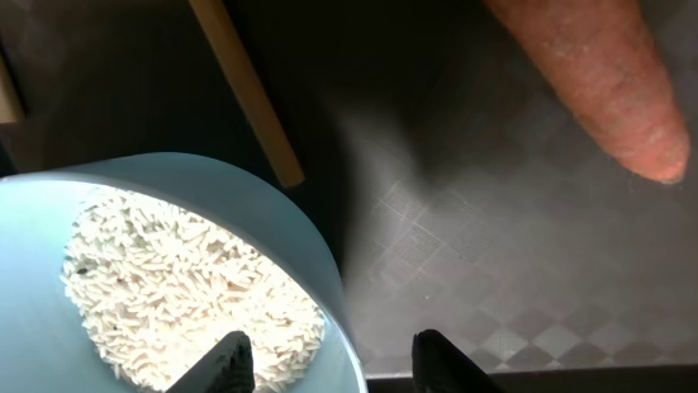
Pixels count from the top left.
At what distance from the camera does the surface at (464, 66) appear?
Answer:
around 0.108 m
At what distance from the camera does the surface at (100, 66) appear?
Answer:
around 0.115 m
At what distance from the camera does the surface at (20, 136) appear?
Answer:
around 0.126 m
